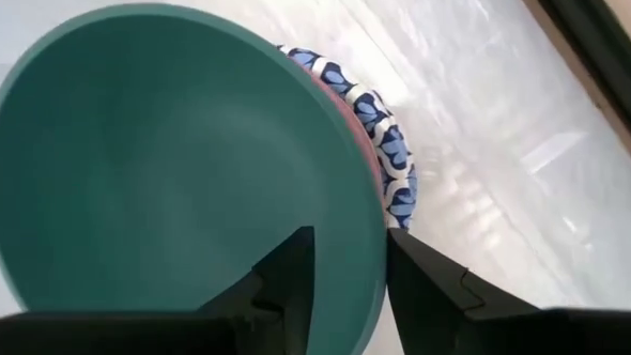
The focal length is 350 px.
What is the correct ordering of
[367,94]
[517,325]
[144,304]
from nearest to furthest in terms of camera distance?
[517,325]
[144,304]
[367,94]

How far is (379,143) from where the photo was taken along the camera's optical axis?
220 mm

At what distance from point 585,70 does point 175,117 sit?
0.28m

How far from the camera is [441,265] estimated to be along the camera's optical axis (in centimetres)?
7.5

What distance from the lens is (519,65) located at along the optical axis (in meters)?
0.26

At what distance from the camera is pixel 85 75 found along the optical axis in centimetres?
13.0

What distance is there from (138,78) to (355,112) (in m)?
0.13

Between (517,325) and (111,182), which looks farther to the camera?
(111,182)

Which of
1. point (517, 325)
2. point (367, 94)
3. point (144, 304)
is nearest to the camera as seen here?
point (517, 325)

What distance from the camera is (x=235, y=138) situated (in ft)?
0.54

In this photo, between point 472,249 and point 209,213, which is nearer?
point 209,213

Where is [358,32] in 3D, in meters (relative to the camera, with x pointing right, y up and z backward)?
(0.034, 0.113, -0.270)

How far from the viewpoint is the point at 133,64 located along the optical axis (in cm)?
13.3

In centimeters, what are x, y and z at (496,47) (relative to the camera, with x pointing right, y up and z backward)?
(13.6, 9.8, -26.0)

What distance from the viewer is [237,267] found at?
173mm

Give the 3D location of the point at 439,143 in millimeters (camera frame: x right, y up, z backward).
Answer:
(97, 26, -271)

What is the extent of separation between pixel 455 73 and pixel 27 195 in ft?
0.90

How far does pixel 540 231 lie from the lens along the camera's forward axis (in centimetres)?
26.7

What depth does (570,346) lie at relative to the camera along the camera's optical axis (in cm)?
3.5

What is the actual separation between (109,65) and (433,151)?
0.22m

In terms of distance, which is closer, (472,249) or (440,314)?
(440,314)

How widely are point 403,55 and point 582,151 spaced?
15.4 centimetres

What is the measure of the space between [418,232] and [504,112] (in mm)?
113
